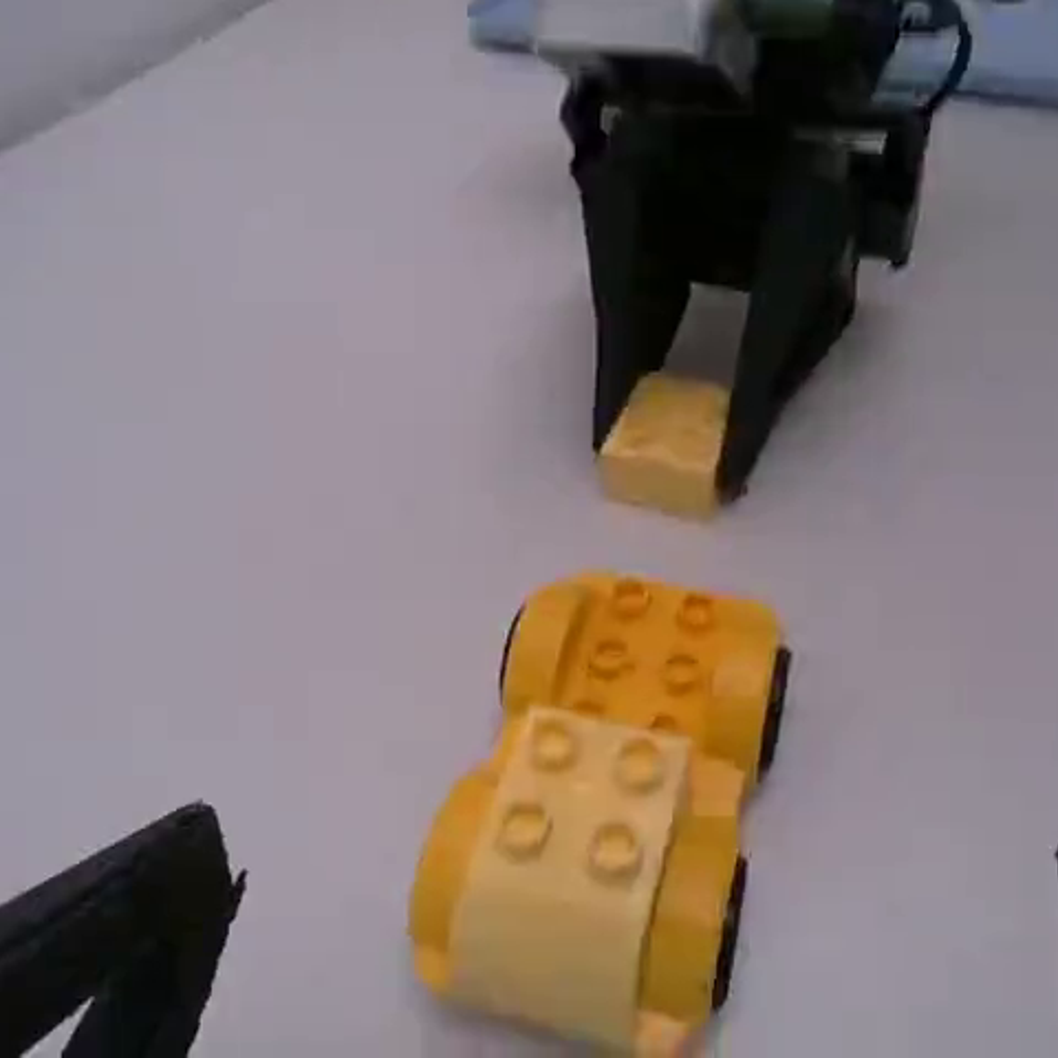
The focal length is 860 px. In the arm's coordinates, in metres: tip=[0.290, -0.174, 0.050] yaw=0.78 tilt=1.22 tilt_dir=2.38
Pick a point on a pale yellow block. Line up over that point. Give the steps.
Pale yellow block: pixel (563, 871)
Going straight down, the gripper lands at: (685, 1019)
Gap right in the image ~ -0.019 m
Gap up in the image ~ 0.019 m
Image right, in the arm's axes = (cos(yaw), sin(yaw)) = (cos(0.78), sin(0.78)) = (0.711, 0.703)
Image up, in the arm's axes = (-sin(yaw), cos(yaw)) = (-0.703, 0.711)
Move = gap right * image right + gap up * image up = -0.019 * (0.711, 0.703) + 0.019 * (-0.703, 0.711) = (-0.027, 0.000) m
Target = tip + move = (0.290, -0.174) + (-0.027, 0.000) = (0.263, -0.174) m
Distance to move = sqrt((-0.027)**2 + 0.000**2) = 0.027 m
Lined up before the move (within 0.02 m)? 0.027 >= 0.02, so no
